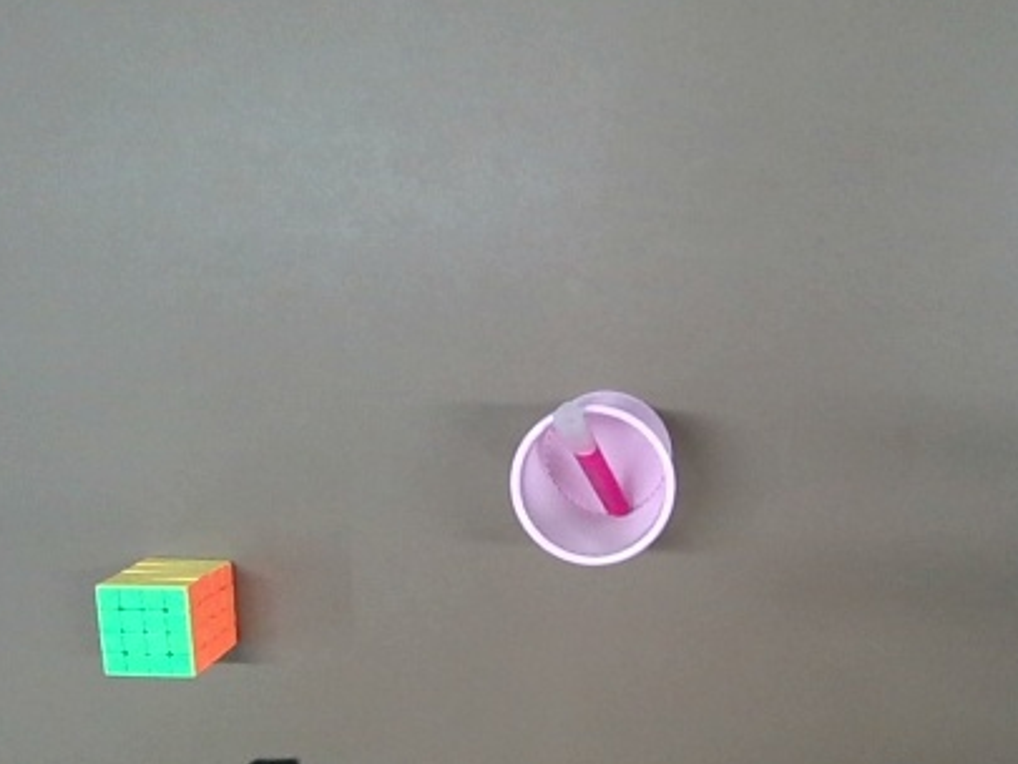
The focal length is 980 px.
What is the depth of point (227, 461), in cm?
63.7
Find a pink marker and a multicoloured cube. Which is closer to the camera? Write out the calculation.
Pink marker: at (574, 431), depth ≈ 53.5 cm
Multicoloured cube: at (167, 614), depth ≈ 59.6 cm
Depths: 53.5 < 59.6
Closer: pink marker
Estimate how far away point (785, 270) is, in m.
0.60
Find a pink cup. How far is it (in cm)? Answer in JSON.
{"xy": [561, 513], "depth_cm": 58.9}
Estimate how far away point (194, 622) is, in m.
0.60
